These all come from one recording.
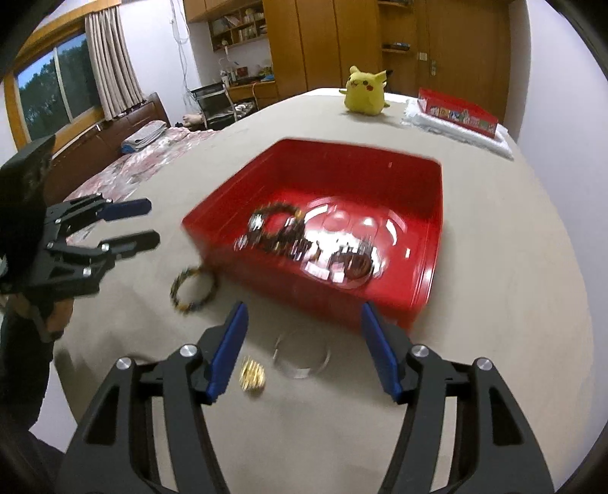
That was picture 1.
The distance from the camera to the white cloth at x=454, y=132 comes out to 48.1 cm.
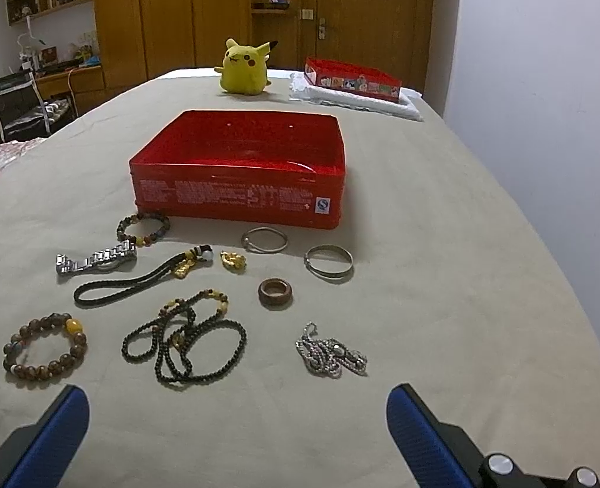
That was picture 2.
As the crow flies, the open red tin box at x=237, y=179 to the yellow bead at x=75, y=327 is 22.3 cm.
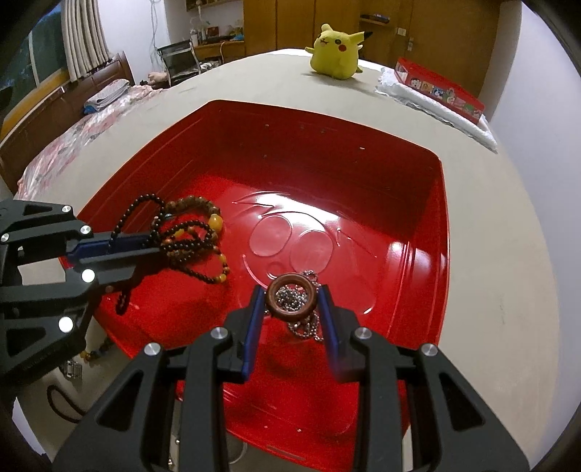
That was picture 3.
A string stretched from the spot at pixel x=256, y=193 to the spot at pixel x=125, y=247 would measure 14.0 cm.
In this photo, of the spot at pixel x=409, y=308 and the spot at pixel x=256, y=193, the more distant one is the spot at pixel x=256, y=193.
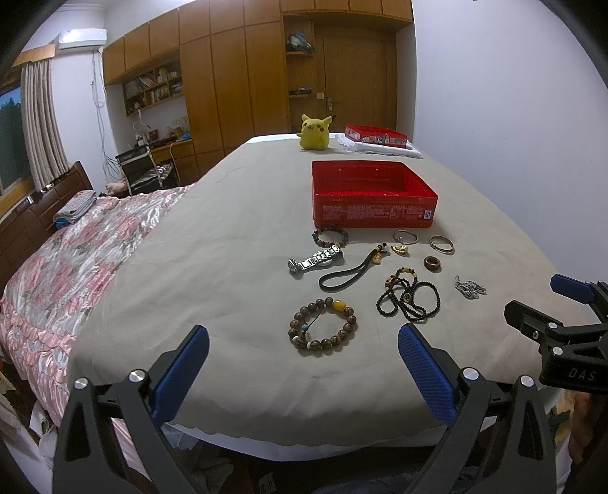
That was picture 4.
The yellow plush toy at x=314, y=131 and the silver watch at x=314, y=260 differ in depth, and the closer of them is the silver watch.
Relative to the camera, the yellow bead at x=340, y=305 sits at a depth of 28.0 cm.
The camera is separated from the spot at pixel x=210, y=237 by 43.6 cm.
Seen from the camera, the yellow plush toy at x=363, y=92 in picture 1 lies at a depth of 54.8 cm.
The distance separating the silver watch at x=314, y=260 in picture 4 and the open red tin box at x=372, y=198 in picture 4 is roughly 15.8 cm.
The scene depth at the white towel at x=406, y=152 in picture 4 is 87.2 cm.
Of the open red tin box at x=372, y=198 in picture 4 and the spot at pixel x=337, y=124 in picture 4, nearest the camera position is the open red tin box at x=372, y=198 in picture 4.
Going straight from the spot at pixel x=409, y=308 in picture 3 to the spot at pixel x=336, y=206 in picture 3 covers 11.5 cm.
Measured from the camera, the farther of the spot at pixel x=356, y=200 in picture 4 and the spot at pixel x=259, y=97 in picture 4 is the spot at pixel x=259, y=97 in picture 4.
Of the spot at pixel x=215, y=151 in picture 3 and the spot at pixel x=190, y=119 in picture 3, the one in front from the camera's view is the spot at pixel x=190, y=119 in picture 3.
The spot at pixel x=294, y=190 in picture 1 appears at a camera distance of 35.5 cm.
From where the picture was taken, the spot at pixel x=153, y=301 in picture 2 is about 29.6 cm away.
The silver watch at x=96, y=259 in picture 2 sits 32.6 cm from the camera.
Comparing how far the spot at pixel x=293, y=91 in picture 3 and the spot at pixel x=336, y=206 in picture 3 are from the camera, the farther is the spot at pixel x=293, y=91 in picture 3.
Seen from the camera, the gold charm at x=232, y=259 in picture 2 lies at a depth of 33.9 cm.
